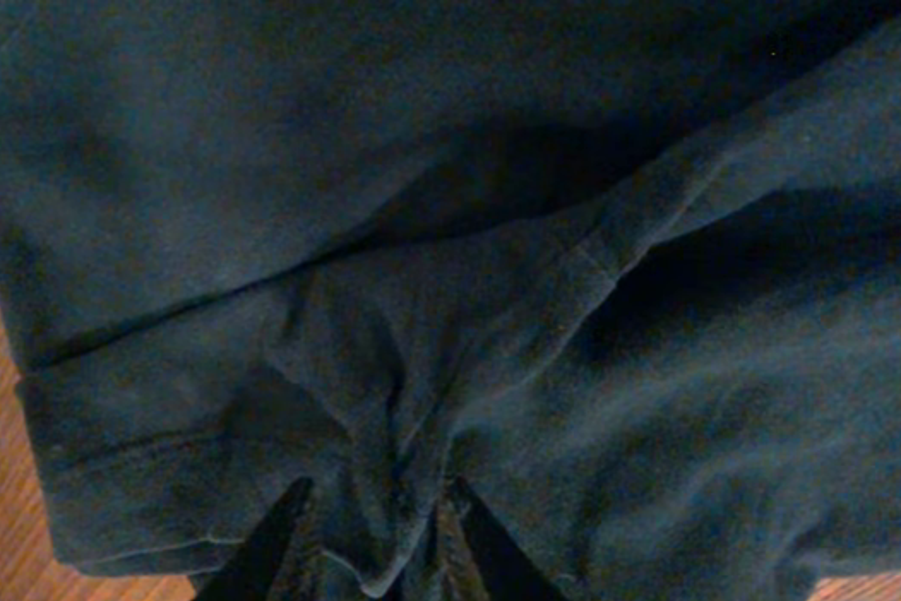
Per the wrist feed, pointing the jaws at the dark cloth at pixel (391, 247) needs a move up.
